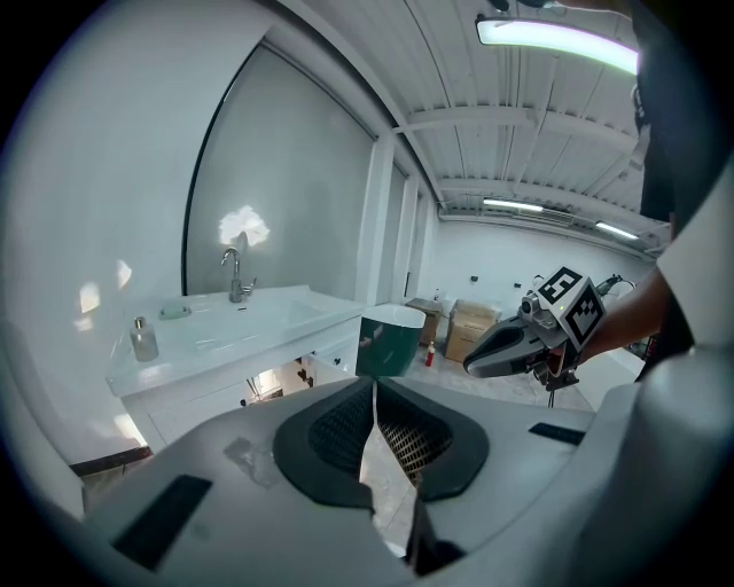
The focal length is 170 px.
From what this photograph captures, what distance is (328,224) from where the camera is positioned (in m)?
1.327

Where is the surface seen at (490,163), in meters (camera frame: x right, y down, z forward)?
(1.808, -1.939, 1.904)

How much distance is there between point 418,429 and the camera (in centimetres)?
6.8

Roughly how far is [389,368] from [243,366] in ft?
3.546

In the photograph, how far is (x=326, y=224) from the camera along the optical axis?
1.303 meters

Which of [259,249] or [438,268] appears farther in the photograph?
[438,268]

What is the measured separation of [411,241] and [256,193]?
83.38 inches

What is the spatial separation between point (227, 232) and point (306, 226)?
54.1 cm

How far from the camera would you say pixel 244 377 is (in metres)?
0.407

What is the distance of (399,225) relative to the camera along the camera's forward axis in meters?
2.462

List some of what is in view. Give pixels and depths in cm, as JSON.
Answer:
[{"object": "green tub", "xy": [390, 342], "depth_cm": 116.7}]

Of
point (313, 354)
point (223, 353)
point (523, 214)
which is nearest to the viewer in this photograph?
point (223, 353)

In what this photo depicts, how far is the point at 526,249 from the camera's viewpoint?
9.842ft

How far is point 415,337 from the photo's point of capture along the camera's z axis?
1178 millimetres

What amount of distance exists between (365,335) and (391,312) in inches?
30.09

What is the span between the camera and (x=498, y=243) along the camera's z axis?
3.316 m

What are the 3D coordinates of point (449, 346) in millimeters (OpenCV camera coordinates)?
(915, 616, 1831)
